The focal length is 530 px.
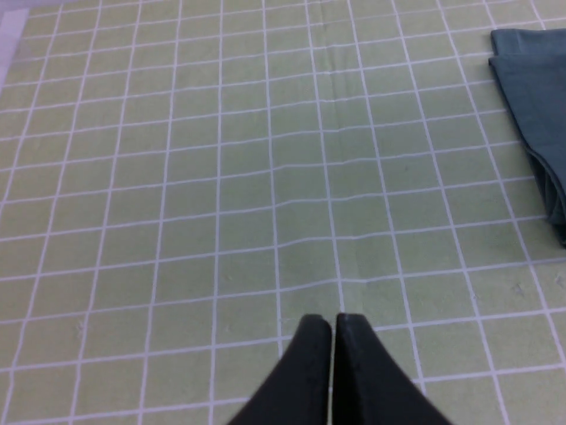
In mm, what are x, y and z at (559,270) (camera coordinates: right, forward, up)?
(206, 384, -43)

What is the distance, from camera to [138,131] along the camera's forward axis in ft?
1.751

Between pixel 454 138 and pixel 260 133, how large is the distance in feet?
0.590

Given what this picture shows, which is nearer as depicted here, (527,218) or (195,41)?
(527,218)

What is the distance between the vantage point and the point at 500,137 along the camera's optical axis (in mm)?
466

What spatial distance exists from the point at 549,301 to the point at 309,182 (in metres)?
0.213

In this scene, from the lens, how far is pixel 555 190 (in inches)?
15.64

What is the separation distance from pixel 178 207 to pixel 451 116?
0.262 metres

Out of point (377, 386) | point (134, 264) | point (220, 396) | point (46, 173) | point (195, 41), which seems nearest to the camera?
point (377, 386)

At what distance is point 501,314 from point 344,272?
0.387 ft

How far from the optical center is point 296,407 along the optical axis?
7.8cm

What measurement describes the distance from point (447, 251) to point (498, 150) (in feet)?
0.382

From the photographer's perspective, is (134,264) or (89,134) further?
(89,134)

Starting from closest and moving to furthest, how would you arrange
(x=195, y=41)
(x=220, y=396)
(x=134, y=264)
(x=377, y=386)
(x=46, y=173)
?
(x=377, y=386)
(x=220, y=396)
(x=134, y=264)
(x=46, y=173)
(x=195, y=41)

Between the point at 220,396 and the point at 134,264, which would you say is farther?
the point at 134,264

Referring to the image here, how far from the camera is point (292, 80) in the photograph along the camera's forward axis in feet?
1.796

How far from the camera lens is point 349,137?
491mm

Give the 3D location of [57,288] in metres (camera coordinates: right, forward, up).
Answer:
(-0.178, 0.438, -0.061)

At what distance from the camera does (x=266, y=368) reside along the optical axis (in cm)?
37.5

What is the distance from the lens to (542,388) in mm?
339

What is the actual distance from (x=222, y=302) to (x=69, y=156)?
23.0 centimetres

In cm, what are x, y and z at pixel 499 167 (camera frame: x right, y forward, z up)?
(18.5, 44.6, 3.8)

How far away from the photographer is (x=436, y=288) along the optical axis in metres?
0.390
